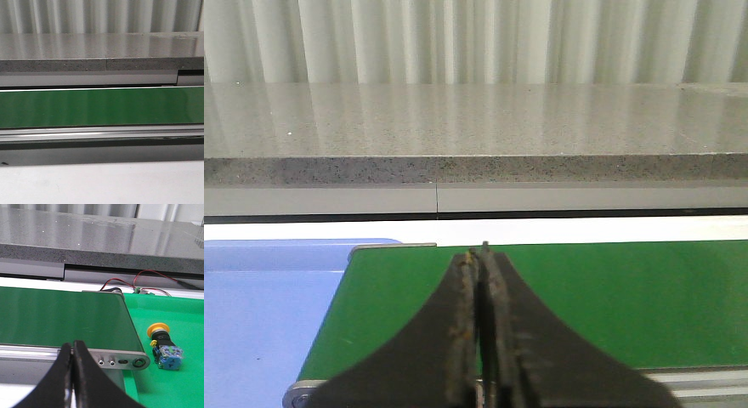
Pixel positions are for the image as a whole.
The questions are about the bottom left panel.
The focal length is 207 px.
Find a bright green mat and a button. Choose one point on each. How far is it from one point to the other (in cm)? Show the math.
Bright green mat: at (183, 383), depth ≈ 29.7 cm
Button: at (163, 345), depth ≈ 32.0 cm
Gap in the image plane ≈ 5.1 cm
Depth gap = 32.0 - 29.7 = 2.3 cm
Distance = √(gap in the image plane² + depth gap²) = √(5.1² + 2.3²) = 5.6 cm
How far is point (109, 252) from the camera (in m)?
0.503
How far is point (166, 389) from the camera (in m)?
0.287
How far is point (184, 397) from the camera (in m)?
0.277
